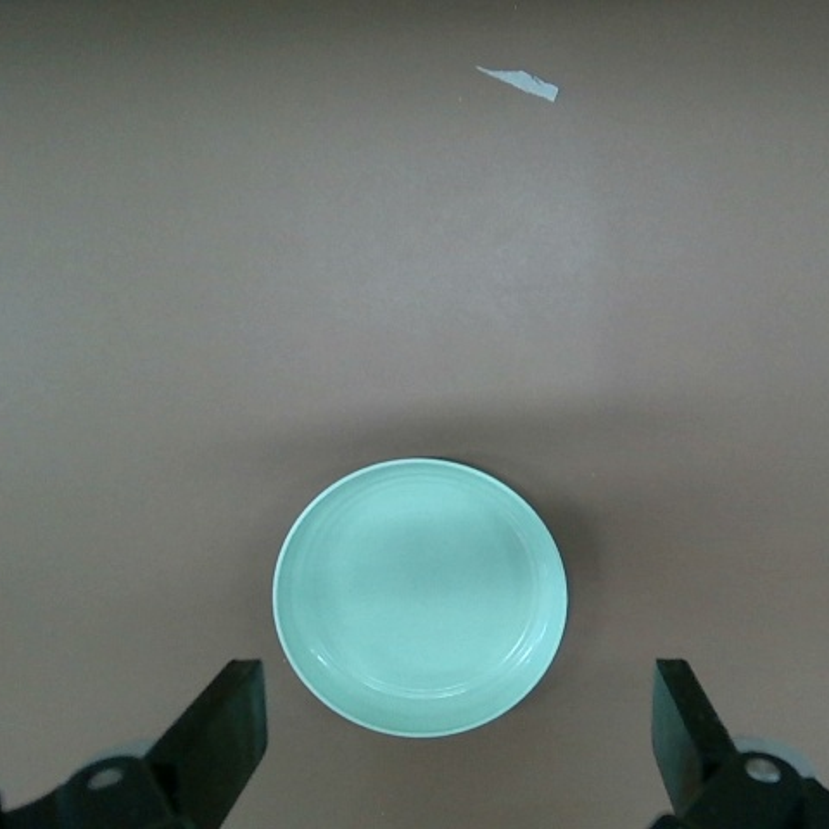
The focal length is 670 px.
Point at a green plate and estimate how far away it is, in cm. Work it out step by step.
Location: (422, 582)
Edges: (273, 598), (565, 598)
Span in pixels = 565 - 273 = 292 px
True span ≈ 19.8 cm
Depth = focal length · true span / span in pixels = 670 · 19.8 / 292 = 45.4 cm
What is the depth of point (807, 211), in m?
0.450
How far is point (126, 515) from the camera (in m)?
0.465
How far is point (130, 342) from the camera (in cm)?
45.0
